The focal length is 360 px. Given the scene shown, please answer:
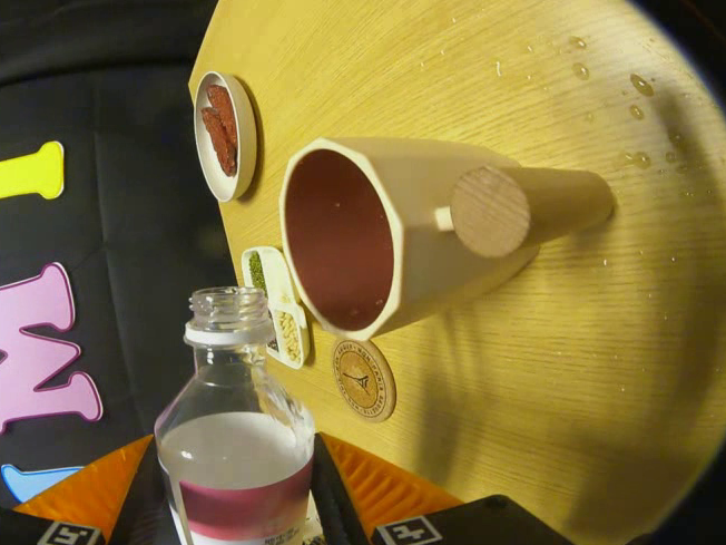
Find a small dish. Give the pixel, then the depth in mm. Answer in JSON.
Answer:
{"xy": [226, 136], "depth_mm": 437}

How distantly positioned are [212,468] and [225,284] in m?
0.61

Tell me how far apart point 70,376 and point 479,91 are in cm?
74.1

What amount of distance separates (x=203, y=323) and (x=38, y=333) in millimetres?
642

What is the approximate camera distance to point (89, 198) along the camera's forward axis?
0.56 metres

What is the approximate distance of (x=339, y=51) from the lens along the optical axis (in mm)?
260

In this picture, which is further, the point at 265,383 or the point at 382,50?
the point at 382,50

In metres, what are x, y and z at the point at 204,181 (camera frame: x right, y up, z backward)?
(-0.317, 0.225, -0.686)

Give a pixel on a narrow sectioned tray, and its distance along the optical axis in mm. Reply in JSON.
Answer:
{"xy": [278, 304], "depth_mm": 439}

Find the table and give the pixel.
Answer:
[522, 42]

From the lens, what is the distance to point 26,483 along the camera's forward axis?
367 millimetres

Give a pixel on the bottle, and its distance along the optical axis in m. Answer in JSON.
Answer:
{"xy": [238, 456], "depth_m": 0.098}

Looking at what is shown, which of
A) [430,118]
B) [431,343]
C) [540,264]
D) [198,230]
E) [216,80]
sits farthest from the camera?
[198,230]

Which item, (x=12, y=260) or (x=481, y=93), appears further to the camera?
(x=12, y=260)

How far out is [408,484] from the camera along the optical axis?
104 millimetres

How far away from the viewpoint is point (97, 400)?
49.5 centimetres

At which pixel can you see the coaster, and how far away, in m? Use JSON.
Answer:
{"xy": [363, 379], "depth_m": 0.319}

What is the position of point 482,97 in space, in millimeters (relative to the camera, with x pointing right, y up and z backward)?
(78, 111, -180)

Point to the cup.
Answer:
[400,232]

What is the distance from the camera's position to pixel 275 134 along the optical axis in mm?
373

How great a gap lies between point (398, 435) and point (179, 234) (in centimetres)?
57.7

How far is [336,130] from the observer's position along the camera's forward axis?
0.966ft

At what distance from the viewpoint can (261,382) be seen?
0.12 m
